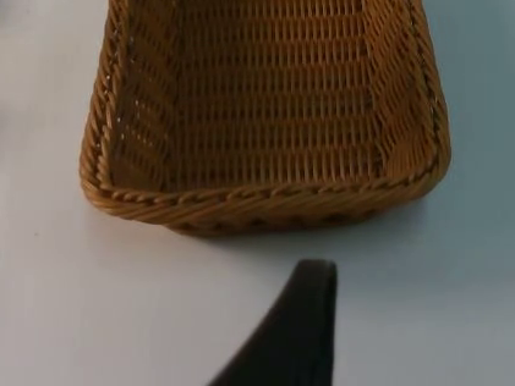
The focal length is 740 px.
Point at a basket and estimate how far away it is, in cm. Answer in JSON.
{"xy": [267, 98], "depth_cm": 50.0}
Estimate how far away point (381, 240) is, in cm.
43.8
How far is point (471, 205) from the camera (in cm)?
45.4
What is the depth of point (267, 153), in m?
0.471
